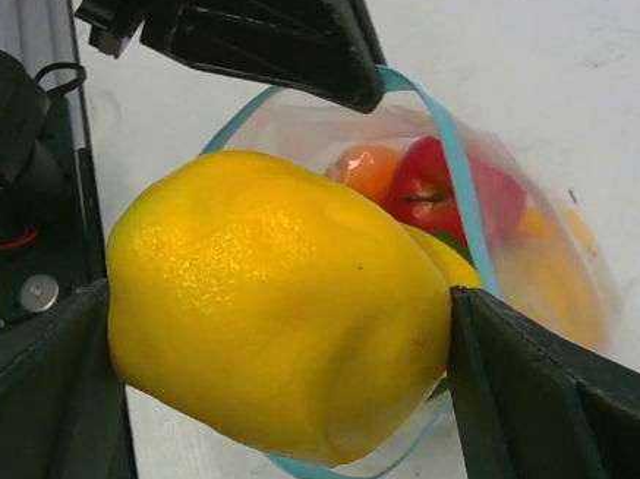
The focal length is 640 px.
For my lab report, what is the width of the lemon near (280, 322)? Something like 72 millimetres.
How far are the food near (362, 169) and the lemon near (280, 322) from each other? That's roughly 272 millimetres.
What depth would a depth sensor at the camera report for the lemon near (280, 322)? About 111 millimetres from the camera.
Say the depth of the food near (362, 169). 376 millimetres or so.
